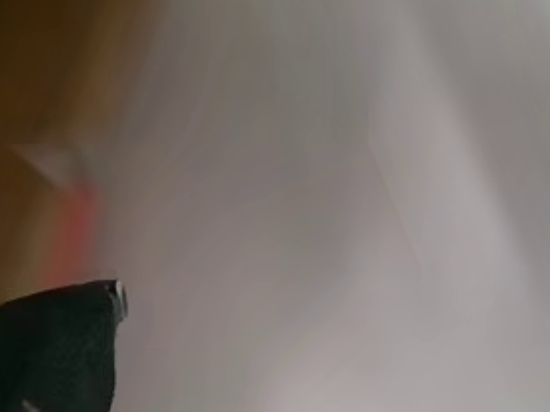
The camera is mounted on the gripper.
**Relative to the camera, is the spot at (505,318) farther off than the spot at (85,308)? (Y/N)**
Y

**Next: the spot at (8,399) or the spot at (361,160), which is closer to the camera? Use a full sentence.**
Checking the spot at (8,399) against the spot at (361,160), the one with less depth is the spot at (8,399).

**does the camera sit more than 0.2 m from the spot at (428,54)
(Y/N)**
N

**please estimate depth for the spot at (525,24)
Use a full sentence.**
In this image, the depth of the spot at (525,24) is roughly 0.157 m.

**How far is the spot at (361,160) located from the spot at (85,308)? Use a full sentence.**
The spot at (85,308) lies at a distance from the spot at (361,160) of about 0.089 m.

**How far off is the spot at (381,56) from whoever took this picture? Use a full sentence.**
In camera coordinates, the spot at (381,56) has a depth of 0.166 m.

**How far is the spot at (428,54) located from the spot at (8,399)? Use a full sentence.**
Taking depth into account, the spot at (428,54) and the spot at (8,399) are 0.120 m apart.

